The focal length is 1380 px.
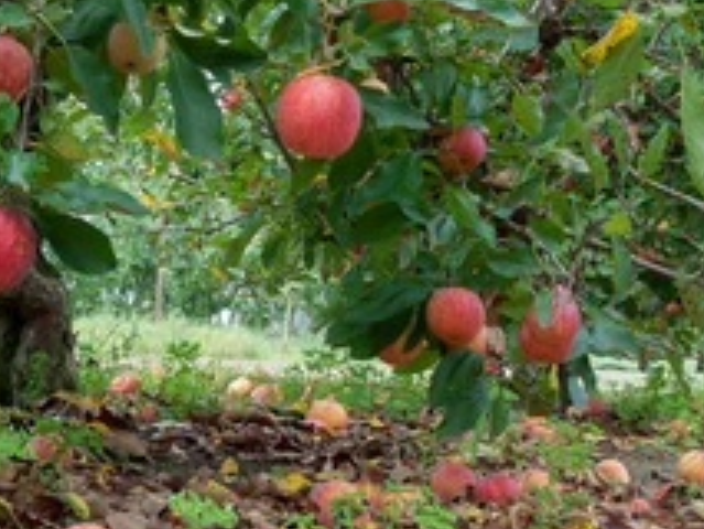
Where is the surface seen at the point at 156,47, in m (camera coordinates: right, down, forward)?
(-0.31, -0.35, 2.18)

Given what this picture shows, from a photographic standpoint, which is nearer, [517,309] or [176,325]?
[517,309]

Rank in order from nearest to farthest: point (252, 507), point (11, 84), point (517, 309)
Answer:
1. point (11, 84)
2. point (517, 309)
3. point (252, 507)

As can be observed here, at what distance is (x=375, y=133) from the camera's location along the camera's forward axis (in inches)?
113

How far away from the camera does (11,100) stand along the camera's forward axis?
200 cm

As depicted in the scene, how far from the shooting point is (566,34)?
390 centimetres

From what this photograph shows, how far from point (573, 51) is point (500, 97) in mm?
475

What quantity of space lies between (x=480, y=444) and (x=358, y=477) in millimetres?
703

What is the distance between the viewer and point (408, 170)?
285 cm

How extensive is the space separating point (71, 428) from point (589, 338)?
4.90 ft

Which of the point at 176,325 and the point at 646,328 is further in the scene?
the point at 176,325

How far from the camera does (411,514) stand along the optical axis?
3251 mm

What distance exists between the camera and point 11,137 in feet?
6.89

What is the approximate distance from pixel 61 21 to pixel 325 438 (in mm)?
3600

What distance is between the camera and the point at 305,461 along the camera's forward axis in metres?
4.89

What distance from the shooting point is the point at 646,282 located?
5.26 metres

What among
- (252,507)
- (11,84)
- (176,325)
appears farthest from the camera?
(176,325)

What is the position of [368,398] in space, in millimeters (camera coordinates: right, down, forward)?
(64, 597, 6262)

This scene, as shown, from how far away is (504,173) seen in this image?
10.7ft

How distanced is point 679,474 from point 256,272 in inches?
91.1

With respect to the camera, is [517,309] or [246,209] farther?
[246,209]

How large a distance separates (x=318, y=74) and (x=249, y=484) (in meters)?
2.25

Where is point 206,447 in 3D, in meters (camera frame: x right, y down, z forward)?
(-0.52, 0.66, 4.92)
